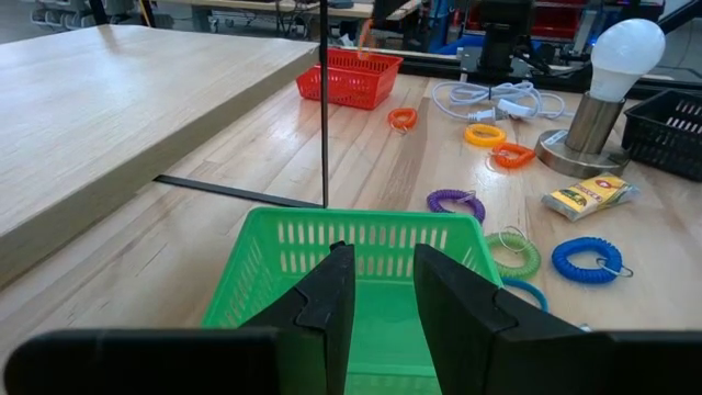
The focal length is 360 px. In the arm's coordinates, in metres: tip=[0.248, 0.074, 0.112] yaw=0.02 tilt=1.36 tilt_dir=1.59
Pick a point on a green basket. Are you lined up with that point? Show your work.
Green basket: pixel (289, 235)
Spot straight below the gripper: below the picture
Error right in the picture ~ -0.058 m
Error up in the picture ~ 0.116 m
Picture right, in the arm's axes = (cos(yaw), sin(yaw)) = (cos(0.02), sin(0.02)) = (1.000, 0.020)
Picture up, in the arm's axes = (-sin(yaw), cos(yaw)) = (-0.020, 1.000)
Move = error right * picture right + error up * picture up = -0.058 * (1.000, 0.020) + 0.116 * (-0.020, 1.000) = (-0.060, 0.115) m
Goal = tip + move = (0.248, 0.074) + (-0.060, 0.115) = (0.188, 0.189) m
Length of the move = sqrt((-0.060)**2 + 0.115**2) = 0.130 m
Lined up (within 0.02 m)? 0.130 >= 0.02, so no
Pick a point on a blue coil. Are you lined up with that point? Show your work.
Blue coil: pixel (590, 275)
Spot straight below the gripper: below the picture
Error right in the picture ~ 0.168 m
Error up in the picture ~ 0.115 m
Picture right, in the arm's axes = (cos(yaw), sin(yaw)) = (cos(0.02), sin(0.02)) = (1.000, 0.020)
Picture up, in the arm's axes = (-sin(yaw), cos(yaw)) = (-0.020, 1.000)
Move = error right * picture right + error up * picture up = 0.168 * (1.000, 0.020) + 0.115 * (-0.020, 1.000) = (0.166, 0.118) m
Goal = tip + move = (0.248, 0.074) + (0.166, 0.118) = (0.414, 0.192) m
Length of the move = sqrt(0.166**2 + 0.118**2) = 0.204 m
Lined up (within 0.02 m)? 0.204 >= 0.02, so no
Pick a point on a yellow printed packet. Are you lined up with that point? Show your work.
Yellow printed packet: pixel (600, 192)
Spot straight below the gripper: below the picture
Error right in the picture ~ 0.225 m
Error up in the picture ~ 0.209 m
Picture right, in the arm's axes = (cos(yaw), sin(yaw)) = (cos(0.02), sin(0.02)) = (1.000, 0.020)
Picture up, in the arm's axes = (-sin(yaw), cos(yaw)) = (-0.020, 1.000)
Move = error right * picture right + error up * picture up = 0.225 * (1.000, 0.020) + 0.209 * (-0.020, 1.000) = (0.221, 0.213) m
Goal = tip + move = (0.248, 0.074) + (0.221, 0.213) = (0.469, 0.287) m
Length of the move = sqrt(0.221**2 + 0.213**2) = 0.307 m
Lined up (within 0.02 m)? 0.307 >= 0.02, so no
